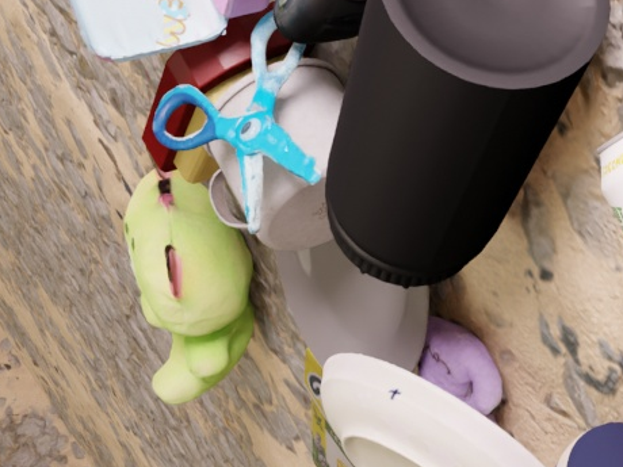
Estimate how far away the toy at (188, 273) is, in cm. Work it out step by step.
Endpoints: (152, 171), (194, 399)
True size ≈ 18.7 cm
Apparent size = sqrt((194 - 152)^2 + (399 - 171)^2) = 232 px
Focal length ≈ 1240 px
Depth = focal length * true size / apparent size = 1240 * 18.7 / 232 = 99.9 cm
